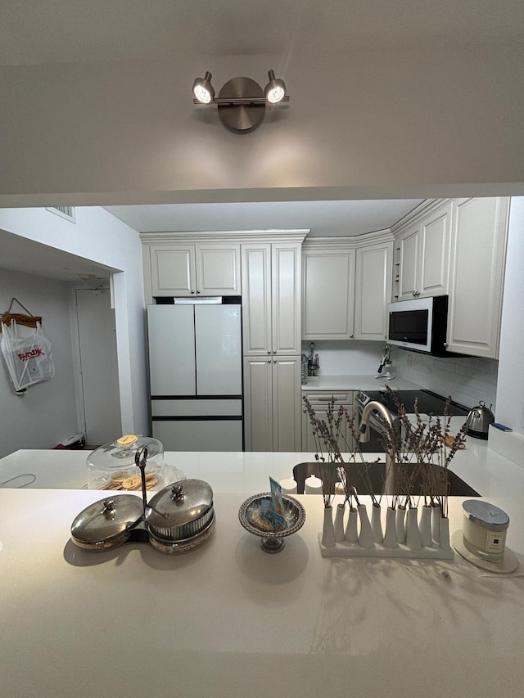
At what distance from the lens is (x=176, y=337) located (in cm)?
237

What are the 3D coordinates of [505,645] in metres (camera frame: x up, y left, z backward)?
(-0.53, -0.44, -0.47)

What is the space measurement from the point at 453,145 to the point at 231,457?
1.49 metres

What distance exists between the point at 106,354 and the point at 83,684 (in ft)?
10.8

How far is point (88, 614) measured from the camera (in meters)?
0.53

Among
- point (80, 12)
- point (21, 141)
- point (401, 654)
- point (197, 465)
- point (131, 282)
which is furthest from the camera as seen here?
point (131, 282)

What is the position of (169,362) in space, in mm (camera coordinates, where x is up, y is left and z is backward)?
(-128, 858, -2400)

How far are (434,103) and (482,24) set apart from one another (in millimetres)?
185

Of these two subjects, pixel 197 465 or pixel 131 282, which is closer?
pixel 197 465

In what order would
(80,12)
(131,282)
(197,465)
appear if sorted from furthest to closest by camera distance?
(131,282)
(197,465)
(80,12)

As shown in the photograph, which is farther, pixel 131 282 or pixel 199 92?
pixel 131 282

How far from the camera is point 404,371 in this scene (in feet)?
9.36

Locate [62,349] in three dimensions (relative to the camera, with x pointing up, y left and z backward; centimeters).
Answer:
(-1, 235, -306)

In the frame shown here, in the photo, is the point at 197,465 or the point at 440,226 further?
the point at 440,226

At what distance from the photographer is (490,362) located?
1.75 metres

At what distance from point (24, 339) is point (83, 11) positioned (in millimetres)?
2711

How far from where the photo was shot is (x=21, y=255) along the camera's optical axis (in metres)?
1.67

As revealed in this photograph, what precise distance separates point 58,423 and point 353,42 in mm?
3847

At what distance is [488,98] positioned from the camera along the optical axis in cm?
70

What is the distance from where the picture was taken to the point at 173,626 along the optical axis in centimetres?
50

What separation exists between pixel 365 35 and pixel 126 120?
2.30ft

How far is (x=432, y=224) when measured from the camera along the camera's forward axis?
1.83 m

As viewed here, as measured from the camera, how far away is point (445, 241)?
167 centimetres
